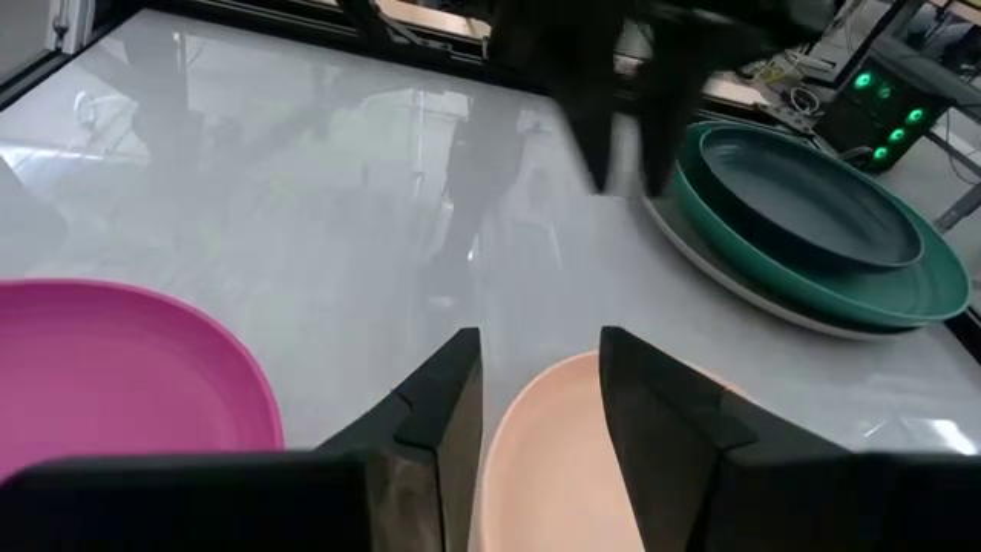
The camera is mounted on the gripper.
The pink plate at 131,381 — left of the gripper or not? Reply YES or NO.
YES.
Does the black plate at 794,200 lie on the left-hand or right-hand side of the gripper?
Right.
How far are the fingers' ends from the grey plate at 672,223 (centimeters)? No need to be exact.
Roughly 31 cm.
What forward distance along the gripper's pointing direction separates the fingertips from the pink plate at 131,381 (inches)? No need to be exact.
Roughly 4 in.
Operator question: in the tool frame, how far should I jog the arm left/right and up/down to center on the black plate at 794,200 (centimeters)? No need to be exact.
26 cm to the right, 3 cm down.
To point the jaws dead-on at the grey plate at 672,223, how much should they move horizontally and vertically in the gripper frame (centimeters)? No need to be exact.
13 cm to the right, 4 cm down.
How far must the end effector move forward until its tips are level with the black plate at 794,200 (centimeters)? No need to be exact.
Roughly 34 cm.
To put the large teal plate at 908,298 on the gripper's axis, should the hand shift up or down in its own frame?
Down.
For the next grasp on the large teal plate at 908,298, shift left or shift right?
Right.
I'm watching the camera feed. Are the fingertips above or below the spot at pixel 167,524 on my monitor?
Above.
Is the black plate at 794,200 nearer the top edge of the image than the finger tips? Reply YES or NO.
YES.
